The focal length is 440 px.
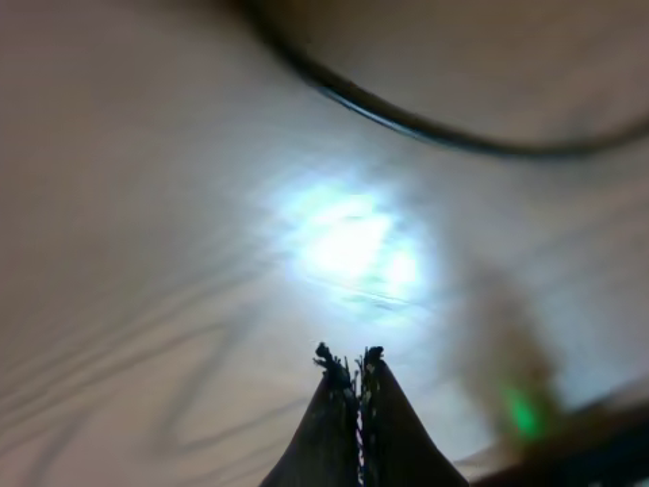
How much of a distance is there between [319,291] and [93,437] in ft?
0.475

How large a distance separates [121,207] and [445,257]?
0.128 m

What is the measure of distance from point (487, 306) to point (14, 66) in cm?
19.8

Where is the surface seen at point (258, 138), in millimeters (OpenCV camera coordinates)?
(-23, -36, 154)

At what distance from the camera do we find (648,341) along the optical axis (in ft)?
0.697

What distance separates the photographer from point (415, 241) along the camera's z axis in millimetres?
177

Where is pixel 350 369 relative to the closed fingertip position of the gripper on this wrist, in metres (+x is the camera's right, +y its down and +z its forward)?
(0.008, 0.027, 0.117)

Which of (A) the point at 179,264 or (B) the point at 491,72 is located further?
(A) the point at 179,264

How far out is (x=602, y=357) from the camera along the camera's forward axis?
21.7 centimetres

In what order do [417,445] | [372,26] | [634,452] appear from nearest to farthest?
[417,445] < [372,26] < [634,452]

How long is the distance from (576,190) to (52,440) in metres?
0.272

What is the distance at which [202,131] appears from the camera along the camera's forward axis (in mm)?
152

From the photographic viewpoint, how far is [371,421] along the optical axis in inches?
2.67

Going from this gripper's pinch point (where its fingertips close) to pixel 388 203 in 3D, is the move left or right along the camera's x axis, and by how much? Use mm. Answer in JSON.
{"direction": "right", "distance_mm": 20}

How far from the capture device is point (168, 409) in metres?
0.220

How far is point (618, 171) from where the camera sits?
0.538ft

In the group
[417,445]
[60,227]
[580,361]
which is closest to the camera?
[417,445]

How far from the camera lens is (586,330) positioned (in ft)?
0.679

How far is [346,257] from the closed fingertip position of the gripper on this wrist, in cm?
9.0

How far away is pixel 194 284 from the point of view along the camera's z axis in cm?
18.3

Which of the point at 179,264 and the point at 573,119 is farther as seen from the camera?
the point at 179,264

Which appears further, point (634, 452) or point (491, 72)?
point (634, 452)

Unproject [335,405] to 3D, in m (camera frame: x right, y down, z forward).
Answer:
(0.002, 0.027, 0.074)

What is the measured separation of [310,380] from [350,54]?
0.148m

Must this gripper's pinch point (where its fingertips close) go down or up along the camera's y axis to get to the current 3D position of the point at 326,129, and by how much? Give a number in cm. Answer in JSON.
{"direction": "up", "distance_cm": 7.4}

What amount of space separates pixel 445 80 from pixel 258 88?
6.2 cm

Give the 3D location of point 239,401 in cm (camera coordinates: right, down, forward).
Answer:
(-4.1, 7.8, 21.9)
